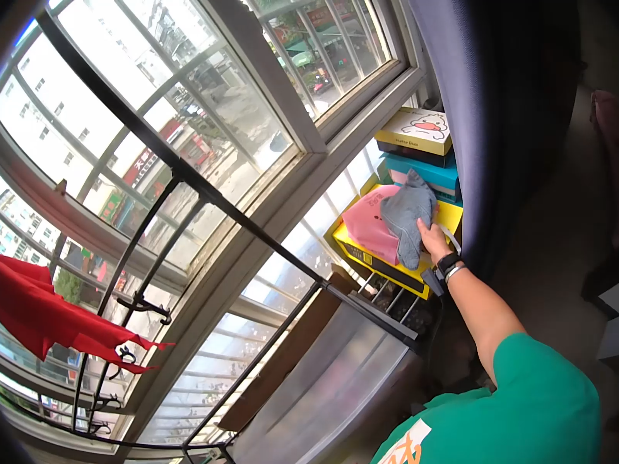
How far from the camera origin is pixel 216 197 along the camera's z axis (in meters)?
0.283

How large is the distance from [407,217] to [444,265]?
180mm

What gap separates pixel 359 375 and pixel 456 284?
0.366m

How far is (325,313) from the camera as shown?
67.0 centimetres

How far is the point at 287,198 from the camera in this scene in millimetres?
530

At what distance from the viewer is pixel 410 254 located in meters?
0.517

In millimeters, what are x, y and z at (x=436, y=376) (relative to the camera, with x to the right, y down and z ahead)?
(473, 542, 681)

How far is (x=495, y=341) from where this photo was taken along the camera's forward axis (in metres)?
0.246

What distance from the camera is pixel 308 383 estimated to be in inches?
22.99

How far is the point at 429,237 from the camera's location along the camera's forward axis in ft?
1.566

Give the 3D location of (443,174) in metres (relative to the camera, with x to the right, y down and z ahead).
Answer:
(0.370, -0.165, 0.574)

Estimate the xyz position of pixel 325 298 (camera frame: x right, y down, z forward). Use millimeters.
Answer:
(46, 195, 683)

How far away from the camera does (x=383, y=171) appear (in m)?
0.846

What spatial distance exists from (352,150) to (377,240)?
0.249 meters

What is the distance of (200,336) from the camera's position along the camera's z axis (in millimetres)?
504

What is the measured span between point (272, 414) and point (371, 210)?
701 millimetres
